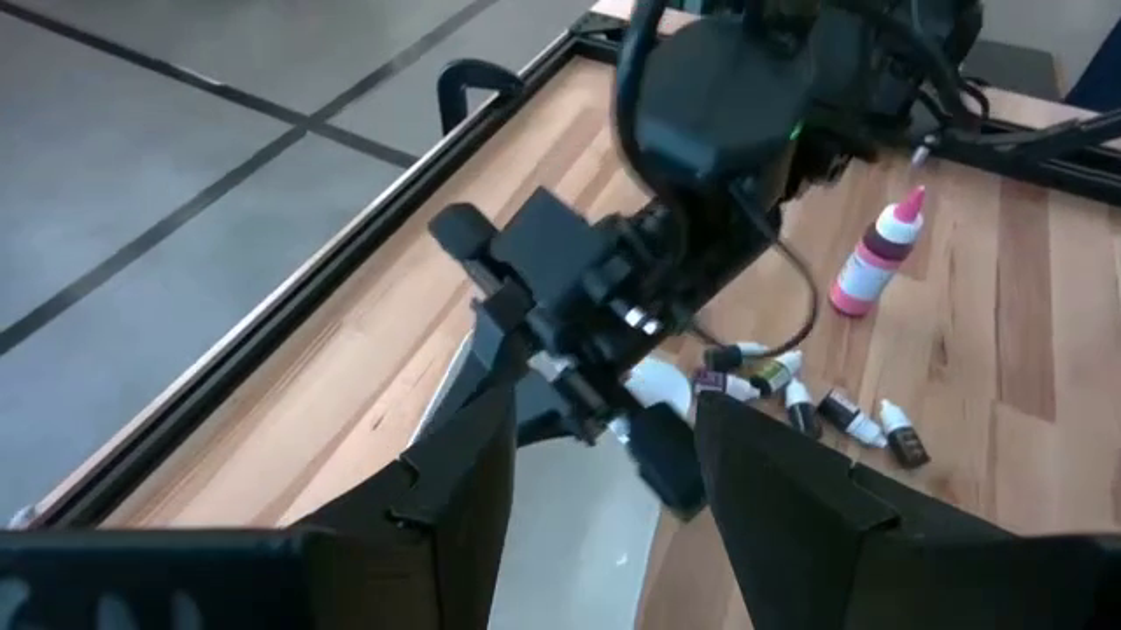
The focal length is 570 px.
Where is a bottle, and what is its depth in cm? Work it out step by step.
Pixel: (885, 245)
Edge pixels: (839, 312), (924, 189)
Apparent span = sqrt((924 - 839)**2 + (312 - 189)**2) = 150 px
Physical span ~ 11.5 cm
Distance from the camera = focal length * physical span / apparent span = 570 * 11.5 / 150 = 43.7 cm
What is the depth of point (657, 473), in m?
0.215
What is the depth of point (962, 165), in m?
0.612
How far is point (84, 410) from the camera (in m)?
1.390
